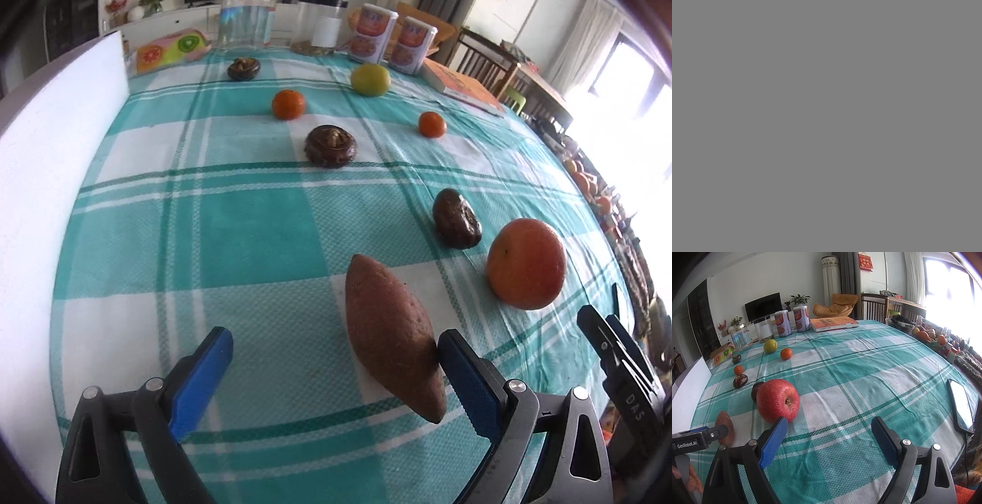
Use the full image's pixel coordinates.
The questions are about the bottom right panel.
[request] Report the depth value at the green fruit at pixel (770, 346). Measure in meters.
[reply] 0.347 m
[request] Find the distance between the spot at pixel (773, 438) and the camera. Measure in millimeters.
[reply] 81 mm
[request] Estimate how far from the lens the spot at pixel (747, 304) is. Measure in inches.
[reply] 69.2 in
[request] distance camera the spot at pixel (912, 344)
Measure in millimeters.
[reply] 362 mm
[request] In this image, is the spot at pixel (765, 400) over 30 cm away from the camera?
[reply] nope
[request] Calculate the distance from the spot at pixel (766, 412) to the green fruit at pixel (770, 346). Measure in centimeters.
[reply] 29.0 cm
